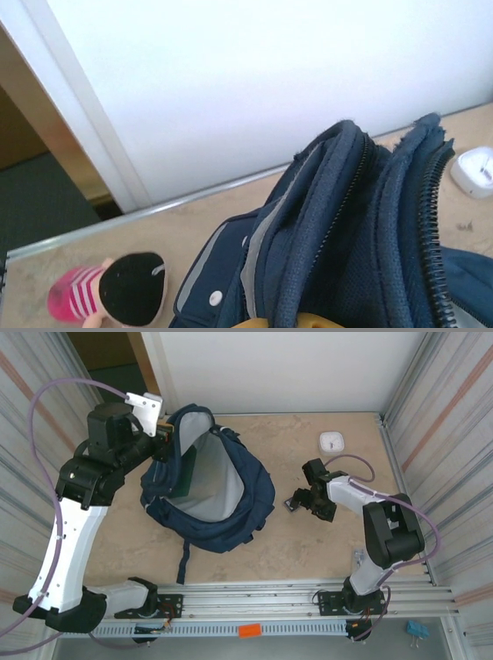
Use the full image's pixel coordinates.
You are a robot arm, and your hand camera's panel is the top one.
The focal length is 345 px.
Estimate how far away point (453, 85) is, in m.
0.798
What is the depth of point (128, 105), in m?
0.585
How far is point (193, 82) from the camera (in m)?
0.594
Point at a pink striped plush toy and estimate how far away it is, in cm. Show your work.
Position in the image: (114, 291)
Endpoints: (47, 296), (164, 294)
Size in pixels = sqrt((164 - 47)^2 + (296 - 294)^2) = 117 px
Physical size ≈ 17.4 cm
Distance = focal length * physical size / size in pixels = 345 * 17.4 / 117 = 51.3 cm
